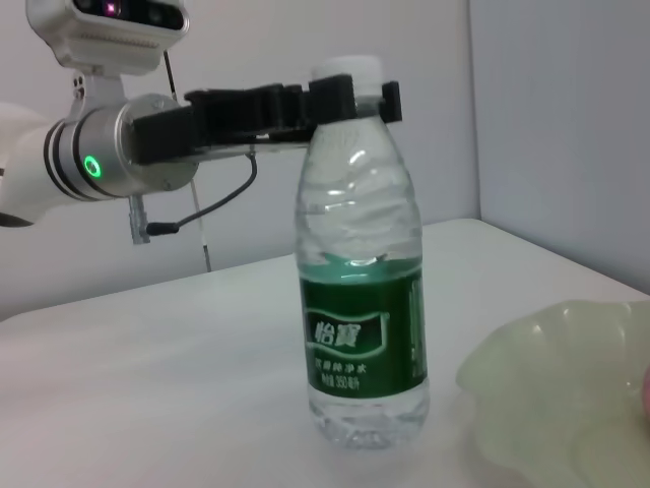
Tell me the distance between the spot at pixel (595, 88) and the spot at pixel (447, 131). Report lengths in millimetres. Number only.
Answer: 231
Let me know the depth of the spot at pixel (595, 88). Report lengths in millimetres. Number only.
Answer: 590
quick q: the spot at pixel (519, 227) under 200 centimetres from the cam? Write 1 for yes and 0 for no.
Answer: 1
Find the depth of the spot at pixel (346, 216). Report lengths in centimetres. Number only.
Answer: 27.0
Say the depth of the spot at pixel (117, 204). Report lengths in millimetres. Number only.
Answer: 718
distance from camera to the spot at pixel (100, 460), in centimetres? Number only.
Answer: 42.5
